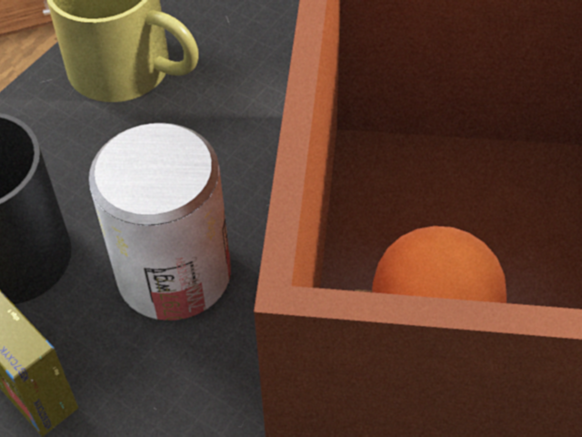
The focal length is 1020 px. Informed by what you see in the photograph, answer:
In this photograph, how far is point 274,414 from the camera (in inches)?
18.10

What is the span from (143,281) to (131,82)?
198mm

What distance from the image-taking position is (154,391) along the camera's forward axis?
2.016 feet

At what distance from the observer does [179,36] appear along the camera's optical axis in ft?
2.330

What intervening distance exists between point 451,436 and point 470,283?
12.2cm

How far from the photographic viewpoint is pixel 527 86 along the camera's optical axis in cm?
68.0

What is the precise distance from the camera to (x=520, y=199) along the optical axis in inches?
27.25

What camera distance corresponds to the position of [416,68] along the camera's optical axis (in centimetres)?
67.7

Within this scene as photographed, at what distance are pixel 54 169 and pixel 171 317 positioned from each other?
15.8cm

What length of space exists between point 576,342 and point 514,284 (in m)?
0.272

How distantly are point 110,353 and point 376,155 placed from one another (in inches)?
9.09

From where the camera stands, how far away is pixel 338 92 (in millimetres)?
702

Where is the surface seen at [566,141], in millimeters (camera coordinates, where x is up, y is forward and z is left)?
(54, 718, -192)

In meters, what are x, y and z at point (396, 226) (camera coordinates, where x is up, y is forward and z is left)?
(-0.005, 0.681, -0.070)

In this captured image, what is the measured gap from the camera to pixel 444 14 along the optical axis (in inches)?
25.08

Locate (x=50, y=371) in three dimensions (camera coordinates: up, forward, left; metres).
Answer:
(-0.085, 0.562, 0.133)

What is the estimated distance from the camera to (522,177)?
704mm

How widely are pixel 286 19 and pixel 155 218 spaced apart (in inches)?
11.93
